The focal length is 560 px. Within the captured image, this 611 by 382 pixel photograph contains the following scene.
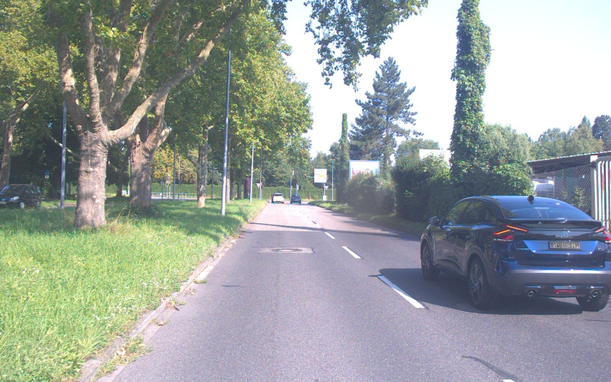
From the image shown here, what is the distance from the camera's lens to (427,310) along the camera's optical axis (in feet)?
24.7

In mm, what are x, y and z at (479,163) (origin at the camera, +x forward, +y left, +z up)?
(18205, -5622, 859)

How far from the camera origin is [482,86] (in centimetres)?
1908

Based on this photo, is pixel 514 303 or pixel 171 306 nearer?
pixel 514 303

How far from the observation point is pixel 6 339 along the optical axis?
14.2 ft

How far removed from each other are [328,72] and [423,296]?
1605 centimetres

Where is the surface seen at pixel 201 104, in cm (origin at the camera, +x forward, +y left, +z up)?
(2865, 531, 418)

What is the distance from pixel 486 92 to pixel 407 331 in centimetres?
1475

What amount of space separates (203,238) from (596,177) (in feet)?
30.9

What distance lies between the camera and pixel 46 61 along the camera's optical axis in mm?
37698

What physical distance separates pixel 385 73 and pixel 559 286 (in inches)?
2768

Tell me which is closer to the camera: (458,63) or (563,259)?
(563,259)

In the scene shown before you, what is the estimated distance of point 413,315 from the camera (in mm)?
7213

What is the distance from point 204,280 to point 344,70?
14485mm

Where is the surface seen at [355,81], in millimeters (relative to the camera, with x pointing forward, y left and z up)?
(22495, -1991, 4150)

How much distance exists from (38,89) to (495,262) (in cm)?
3904

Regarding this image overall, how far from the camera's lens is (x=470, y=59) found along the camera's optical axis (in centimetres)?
1893

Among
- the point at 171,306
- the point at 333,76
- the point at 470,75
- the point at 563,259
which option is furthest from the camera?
the point at 333,76

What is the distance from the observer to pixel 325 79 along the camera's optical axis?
76.2ft

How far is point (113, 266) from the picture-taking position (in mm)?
7965

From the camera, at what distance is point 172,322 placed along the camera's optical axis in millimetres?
6541

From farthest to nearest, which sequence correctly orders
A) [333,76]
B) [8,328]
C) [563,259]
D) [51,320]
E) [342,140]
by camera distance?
1. [342,140]
2. [333,76]
3. [563,259]
4. [51,320]
5. [8,328]

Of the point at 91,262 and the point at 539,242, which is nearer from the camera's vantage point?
the point at 539,242
